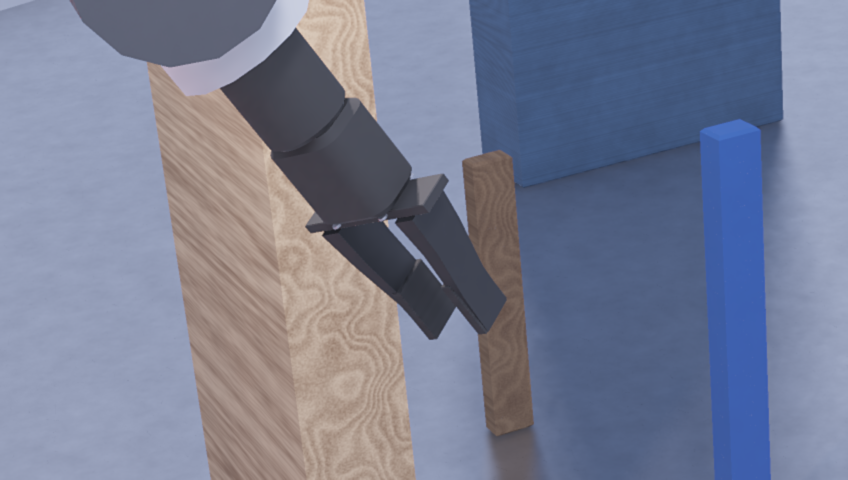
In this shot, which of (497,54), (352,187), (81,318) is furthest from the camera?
(497,54)

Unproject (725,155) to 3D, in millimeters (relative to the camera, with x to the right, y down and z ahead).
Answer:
(332, -93, 2205)

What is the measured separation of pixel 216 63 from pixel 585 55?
274.4 centimetres

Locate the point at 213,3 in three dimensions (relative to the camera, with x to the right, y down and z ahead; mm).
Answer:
(-95, -107, 907)

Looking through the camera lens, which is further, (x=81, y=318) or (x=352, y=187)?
(x=81, y=318)

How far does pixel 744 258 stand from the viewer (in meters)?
2.26

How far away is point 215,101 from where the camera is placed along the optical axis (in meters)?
1.95

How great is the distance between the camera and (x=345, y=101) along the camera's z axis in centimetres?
99.3

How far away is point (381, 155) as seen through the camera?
3.270ft

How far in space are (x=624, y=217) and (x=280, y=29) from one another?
2600mm

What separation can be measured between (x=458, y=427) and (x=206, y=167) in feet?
3.02

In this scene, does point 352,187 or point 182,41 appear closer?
point 182,41

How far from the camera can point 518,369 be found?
2786 mm

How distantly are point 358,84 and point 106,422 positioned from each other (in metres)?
1.25

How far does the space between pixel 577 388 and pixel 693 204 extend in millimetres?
714

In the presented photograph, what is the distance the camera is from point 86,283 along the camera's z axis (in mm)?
3458

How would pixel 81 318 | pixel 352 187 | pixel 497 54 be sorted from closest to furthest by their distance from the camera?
pixel 352 187 < pixel 81 318 < pixel 497 54

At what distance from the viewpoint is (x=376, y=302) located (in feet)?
6.39

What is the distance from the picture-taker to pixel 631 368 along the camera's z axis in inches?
116.82

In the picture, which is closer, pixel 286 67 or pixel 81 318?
pixel 286 67

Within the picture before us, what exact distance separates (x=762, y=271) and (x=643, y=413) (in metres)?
0.60

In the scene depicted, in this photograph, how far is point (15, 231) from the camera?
3.72m

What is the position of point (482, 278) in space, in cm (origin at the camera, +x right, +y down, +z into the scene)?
(3.0, 2.0, 104.2)
